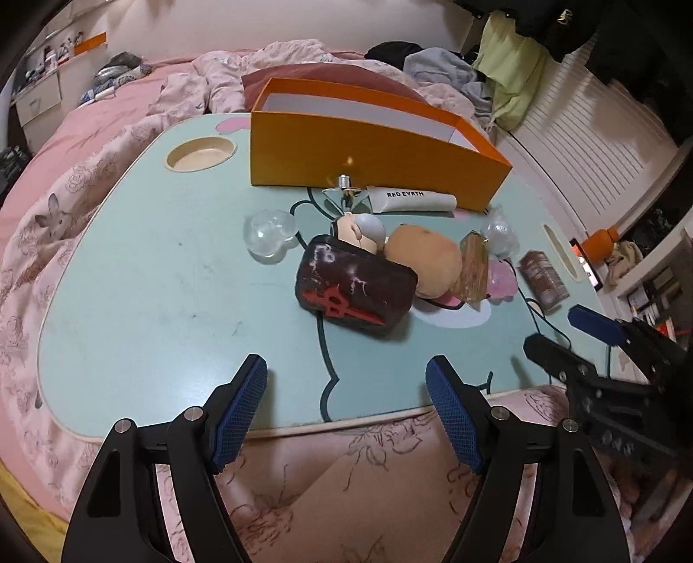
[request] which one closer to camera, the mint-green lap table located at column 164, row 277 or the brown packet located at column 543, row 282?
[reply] the mint-green lap table
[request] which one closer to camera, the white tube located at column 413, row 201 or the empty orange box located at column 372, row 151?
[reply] the empty orange box
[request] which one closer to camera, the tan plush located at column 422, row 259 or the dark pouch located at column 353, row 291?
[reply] the dark pouch
